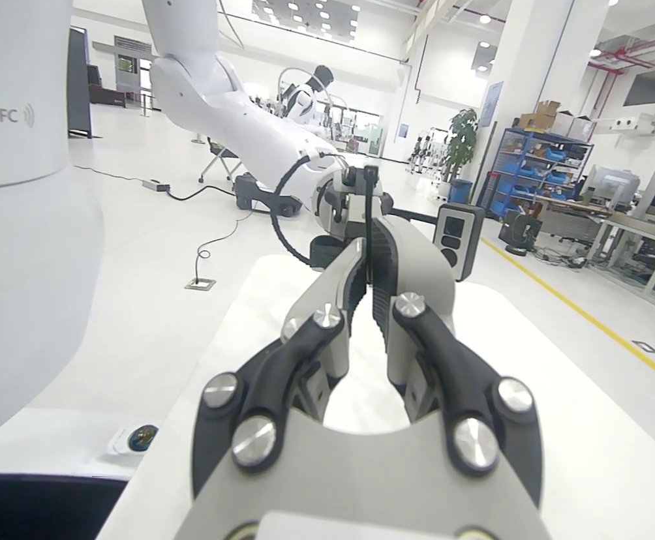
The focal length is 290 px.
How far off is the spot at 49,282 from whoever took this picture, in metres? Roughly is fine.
The depth is 0.25 m.
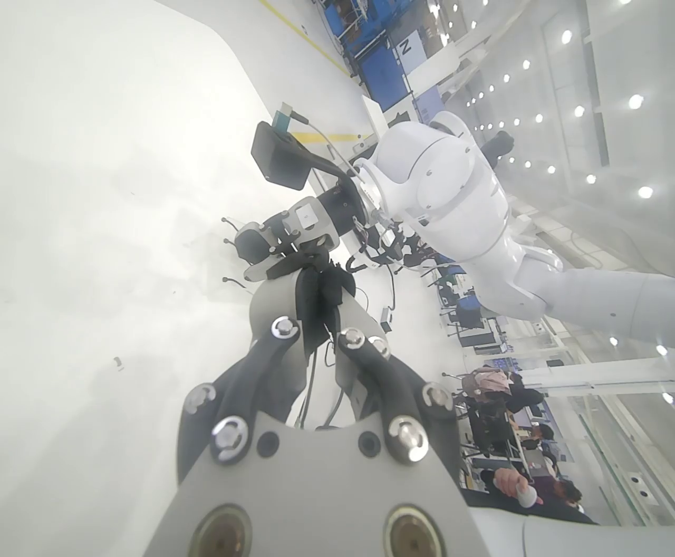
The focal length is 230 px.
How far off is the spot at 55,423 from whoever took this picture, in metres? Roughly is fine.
The depth is 0.16 m.
